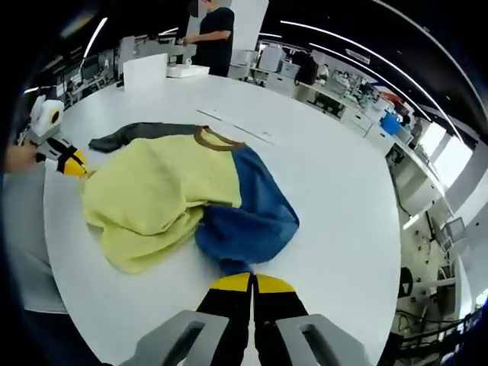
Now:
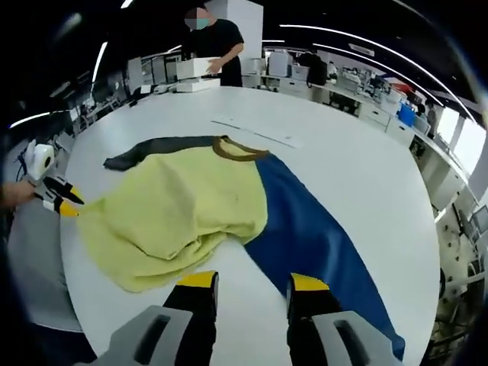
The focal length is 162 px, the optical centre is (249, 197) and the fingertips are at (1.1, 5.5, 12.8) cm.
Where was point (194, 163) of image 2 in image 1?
[176, 149]
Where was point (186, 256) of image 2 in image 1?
[176, 229]
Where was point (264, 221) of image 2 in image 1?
[239, 203]
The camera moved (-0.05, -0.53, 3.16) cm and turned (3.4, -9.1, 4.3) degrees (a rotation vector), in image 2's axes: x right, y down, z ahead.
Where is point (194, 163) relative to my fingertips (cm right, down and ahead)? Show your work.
Match in image 1: (176, 149)
Lens distortion: small
With the camera's turn undone = (176, 149) rotated by (-3.4, 9.1, -4.3) degrees = (203, 166)
Disparity in x = 203 - 194 = 9 px, too small to triangulate
Depth by eye ≈ 30.7 cm
Right of the camera ≈ -11.3 cm
Down from the camera ≈ -6.9 cm
Offset = (right, down, depth) - fingertips = (-11.3, -6.9, 30.7) - (1.1, 5.5, 12.8) = (-12.4, -12.4, 17.9) cm
Is that point where the fingertips would close? no
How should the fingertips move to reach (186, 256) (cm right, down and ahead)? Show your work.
Match in image 1: (176, 229)
Lens distortion: too large to triangulate
Depth by eye ≈ 16.9 cm
Right of the camera ≈ -7.4 cm
Down from the camera ≈ 6.9 cm
Offset = (right, down, depth) - fingertips = (-7.4, 6.9, 16.9) - (1.1, 5.5, 12.8) = (-8.5, 1.4, 4.1) cm
Is that point where the fingertips would close? no
